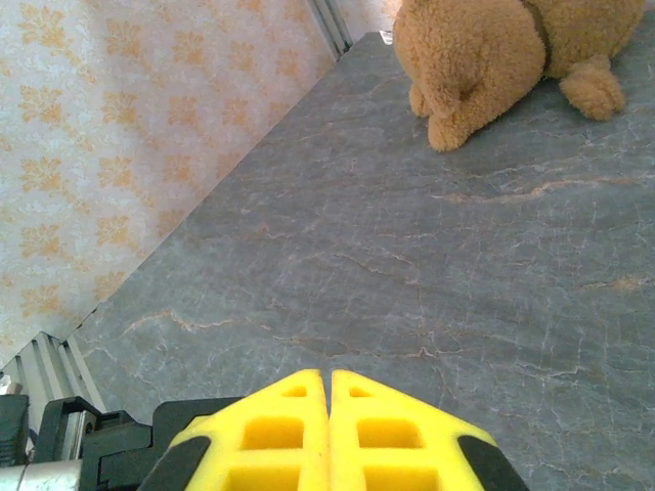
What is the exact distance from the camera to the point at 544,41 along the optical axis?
1.274 ft

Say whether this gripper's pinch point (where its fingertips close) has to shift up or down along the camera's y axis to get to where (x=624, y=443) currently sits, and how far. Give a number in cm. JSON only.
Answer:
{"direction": "down", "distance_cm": 8.1}

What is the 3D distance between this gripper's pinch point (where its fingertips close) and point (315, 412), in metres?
0.02

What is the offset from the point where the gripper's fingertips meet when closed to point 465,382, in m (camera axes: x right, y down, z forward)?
(0.096, 0.066, 0.195)

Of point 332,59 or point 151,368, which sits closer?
point 151,368

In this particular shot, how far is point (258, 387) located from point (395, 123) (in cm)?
36.0

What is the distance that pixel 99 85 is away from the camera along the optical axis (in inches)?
21.89

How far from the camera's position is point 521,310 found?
301mm

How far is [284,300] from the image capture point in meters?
0.42

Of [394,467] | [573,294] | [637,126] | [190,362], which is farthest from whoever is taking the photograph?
[190,362]

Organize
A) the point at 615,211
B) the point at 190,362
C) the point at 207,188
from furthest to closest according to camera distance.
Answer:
the point at 207,188
the point at 190,362
the point at 615,211

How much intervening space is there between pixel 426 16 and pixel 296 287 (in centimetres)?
29.1

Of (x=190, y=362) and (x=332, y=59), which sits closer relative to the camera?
(x=190, y=362)

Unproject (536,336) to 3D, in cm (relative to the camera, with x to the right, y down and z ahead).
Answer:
(14.7, 6.7, 28.5)

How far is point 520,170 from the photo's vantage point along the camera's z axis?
0.38 m

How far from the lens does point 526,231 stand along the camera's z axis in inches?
13.38

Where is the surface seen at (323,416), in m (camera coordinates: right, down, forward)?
(-0.001, 0.031, 0.070)

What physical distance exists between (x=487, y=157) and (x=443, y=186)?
5.4 centimetres

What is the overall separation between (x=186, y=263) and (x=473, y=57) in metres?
0.42

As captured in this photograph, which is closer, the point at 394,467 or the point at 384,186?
the point at 394,467

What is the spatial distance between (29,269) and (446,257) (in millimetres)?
575

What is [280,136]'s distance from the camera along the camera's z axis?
639 millimetres

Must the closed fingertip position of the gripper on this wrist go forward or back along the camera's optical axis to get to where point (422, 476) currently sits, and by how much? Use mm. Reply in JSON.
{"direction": "back", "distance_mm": 34}

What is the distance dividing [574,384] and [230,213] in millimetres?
452

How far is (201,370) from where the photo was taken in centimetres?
40.8

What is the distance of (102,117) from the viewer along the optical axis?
0.57 metres

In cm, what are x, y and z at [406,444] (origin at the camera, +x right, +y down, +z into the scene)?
(1.4, 3.8, 7.4)
